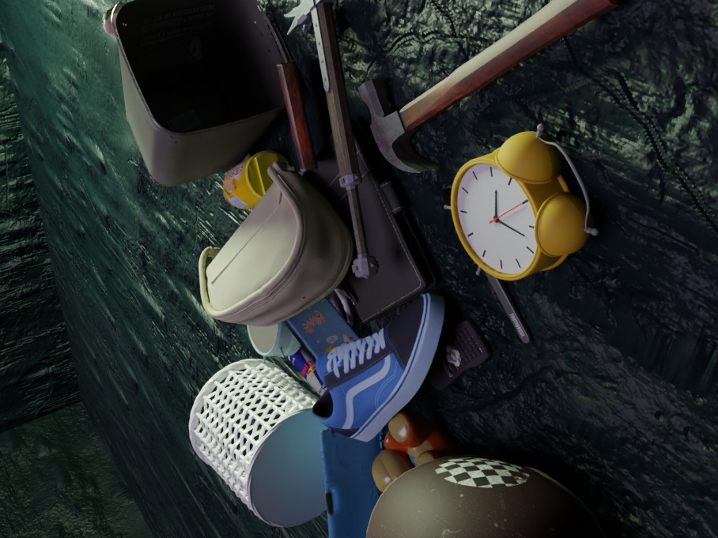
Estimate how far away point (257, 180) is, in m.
0.975
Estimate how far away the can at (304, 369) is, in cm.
107.3
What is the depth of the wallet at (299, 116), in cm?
83.7
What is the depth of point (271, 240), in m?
0.855
